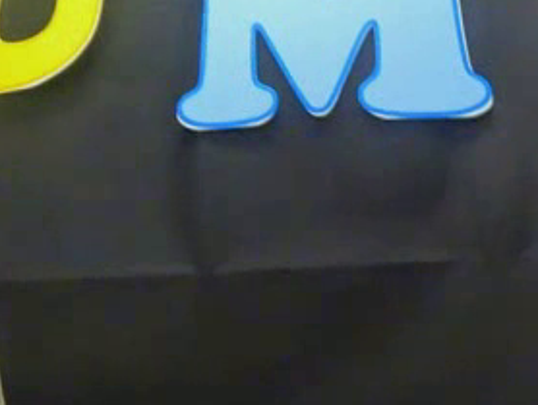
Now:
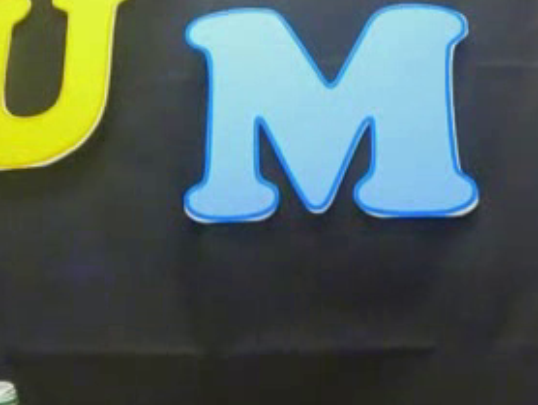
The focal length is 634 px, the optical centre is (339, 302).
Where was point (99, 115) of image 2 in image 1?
[91, 34]
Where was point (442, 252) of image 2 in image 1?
[457, 158]
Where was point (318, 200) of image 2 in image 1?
[320, 103]
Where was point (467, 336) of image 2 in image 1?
[490, 248]
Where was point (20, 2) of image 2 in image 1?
out of view
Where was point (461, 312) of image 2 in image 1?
[482, 222]
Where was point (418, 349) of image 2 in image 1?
[436, 264]
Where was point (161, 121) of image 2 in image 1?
[156, 38]
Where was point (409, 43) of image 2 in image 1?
out of view
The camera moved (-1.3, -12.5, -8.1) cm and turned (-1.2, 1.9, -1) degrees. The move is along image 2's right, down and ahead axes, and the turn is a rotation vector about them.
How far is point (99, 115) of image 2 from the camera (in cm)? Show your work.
Same point in image 1: (91, 34)
Lens distortion: too large to triangulate
Depth ≈ 74.2 cm
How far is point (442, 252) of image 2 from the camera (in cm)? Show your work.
Same point in image 1: (457, 158)
Lens distortion: too large to triangulate
Depth ≈ 74.3 cm
